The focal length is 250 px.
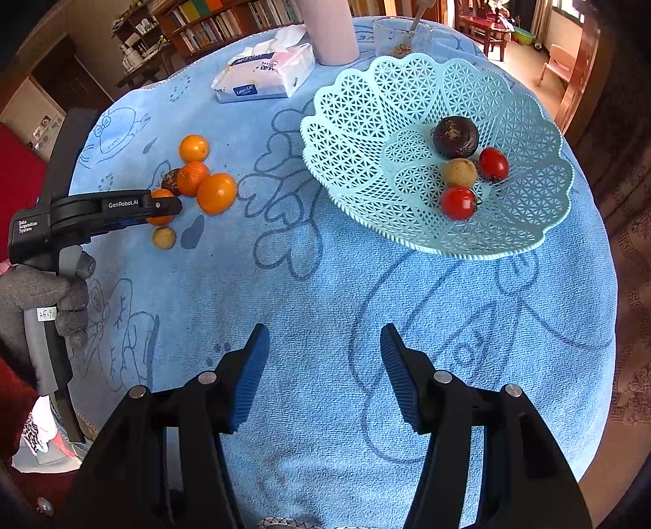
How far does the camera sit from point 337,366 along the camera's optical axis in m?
0.163

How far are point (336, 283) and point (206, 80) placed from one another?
46.0cm

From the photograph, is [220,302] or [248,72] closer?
[220,302]

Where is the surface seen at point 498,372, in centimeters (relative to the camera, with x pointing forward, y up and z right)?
(12.8, -7.2, 12.0)

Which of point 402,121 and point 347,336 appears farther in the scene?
point 402,121

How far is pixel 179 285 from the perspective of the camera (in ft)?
0.705

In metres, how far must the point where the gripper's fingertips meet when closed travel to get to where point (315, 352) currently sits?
0.047

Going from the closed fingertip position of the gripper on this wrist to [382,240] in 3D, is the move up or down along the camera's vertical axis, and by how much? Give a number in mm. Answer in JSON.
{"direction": "up", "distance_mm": 56}

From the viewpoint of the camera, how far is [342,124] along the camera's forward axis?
195mm

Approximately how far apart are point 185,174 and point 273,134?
0.103m

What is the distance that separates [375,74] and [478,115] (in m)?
0.109

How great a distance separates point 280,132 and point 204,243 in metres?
0.141

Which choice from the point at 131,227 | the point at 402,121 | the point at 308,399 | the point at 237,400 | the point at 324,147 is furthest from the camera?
the point at 131,227

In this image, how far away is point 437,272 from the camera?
16.6 cm

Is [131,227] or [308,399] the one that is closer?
[308,399]

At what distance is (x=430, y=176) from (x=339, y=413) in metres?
0.195

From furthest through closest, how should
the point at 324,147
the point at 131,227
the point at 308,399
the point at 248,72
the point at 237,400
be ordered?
the point at 131,227 > the point at 248,72 > the point at 324,147 > the point at 308,399 > the point at 237,400

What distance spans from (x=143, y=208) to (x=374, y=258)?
185mm

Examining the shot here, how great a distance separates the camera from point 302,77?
25.7cm

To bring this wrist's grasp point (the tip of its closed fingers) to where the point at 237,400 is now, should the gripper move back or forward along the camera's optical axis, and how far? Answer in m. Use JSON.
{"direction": "back", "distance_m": 0.059}

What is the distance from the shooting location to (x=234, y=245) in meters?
0.212

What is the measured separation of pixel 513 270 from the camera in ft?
0.473

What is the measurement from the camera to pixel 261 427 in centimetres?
15.6

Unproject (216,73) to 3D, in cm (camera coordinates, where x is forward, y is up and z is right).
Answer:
(33.4, 36.5, -19.9)

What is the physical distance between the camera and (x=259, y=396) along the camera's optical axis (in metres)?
0.165

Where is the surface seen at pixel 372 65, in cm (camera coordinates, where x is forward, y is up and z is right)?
(17.9, 19.3, 4.8)

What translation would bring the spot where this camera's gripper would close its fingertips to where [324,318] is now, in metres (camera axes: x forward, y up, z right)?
(0.047, 0.000, 0.000)
